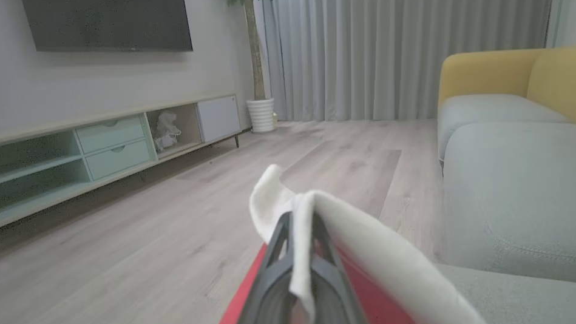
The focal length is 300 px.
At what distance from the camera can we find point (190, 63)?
2809mm

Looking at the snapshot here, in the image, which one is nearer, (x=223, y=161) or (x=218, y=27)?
(x=223, y=161)

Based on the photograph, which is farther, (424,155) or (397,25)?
(397,25)

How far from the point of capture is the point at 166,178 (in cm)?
219.3

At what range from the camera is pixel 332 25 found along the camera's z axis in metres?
3.705

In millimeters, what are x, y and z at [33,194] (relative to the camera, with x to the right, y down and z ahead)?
(-1334, 168, 1543)

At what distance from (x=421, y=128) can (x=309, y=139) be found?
47.02 inches

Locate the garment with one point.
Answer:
(390, 261)

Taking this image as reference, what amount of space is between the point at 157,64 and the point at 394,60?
2.539 m

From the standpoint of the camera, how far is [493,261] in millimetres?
505

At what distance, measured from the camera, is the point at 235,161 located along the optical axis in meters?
2.454

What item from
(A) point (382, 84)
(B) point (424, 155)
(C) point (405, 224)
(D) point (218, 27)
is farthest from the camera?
(A) point (382, 84)

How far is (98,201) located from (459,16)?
12.122ft

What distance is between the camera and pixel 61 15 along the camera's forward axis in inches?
67.56

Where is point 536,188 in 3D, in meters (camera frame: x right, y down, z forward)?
(0.559, 0.057, 0.629)

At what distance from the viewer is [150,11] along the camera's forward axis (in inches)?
90.38

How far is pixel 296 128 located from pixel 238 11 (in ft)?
4.715

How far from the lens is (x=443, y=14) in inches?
126.26
